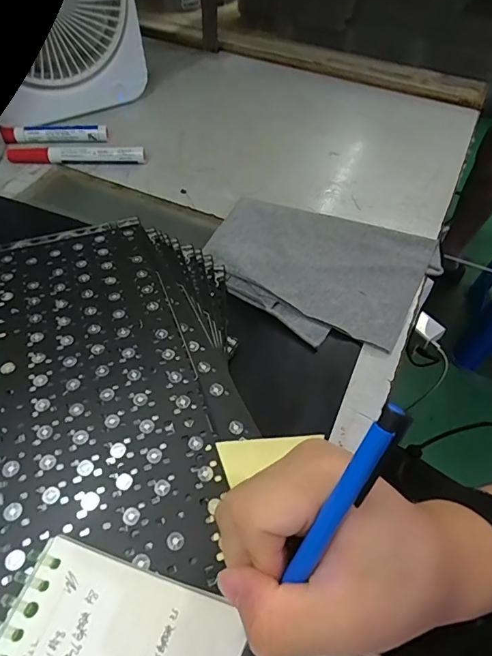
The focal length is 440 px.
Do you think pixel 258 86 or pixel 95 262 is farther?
pixel 258 86

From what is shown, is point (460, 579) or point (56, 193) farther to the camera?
point (56, 193)

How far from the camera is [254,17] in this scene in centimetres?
71.3

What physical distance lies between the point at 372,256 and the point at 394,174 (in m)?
0.141

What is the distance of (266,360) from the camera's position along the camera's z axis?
12.39 inches

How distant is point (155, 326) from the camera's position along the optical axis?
12.48 inches

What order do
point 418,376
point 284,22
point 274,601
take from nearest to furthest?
point 274,601
point 284,22
point 418,376

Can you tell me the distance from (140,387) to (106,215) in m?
0.199

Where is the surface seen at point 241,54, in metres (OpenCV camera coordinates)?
(-0.007, -0.410, 0.652)

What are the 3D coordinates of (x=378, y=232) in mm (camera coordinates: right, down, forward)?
(119, -87, 399)

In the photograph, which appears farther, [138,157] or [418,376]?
[418,376]

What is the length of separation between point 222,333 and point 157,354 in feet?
0.160

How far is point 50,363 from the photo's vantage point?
292 millimetres

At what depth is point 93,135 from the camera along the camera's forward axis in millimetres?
483

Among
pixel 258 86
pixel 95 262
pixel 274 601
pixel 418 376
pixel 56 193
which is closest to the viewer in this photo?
pixel 274 601

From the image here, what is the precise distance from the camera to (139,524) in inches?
9.31

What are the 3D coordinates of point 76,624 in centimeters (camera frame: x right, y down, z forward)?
(-7.5, 13.0, 19.8)

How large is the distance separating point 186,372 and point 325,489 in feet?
0.469

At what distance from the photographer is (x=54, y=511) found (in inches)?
9.26

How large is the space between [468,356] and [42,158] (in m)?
1.658

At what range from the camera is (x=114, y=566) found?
21.4cm

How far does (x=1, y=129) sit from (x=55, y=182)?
0.106m

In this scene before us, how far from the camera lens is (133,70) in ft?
1.708
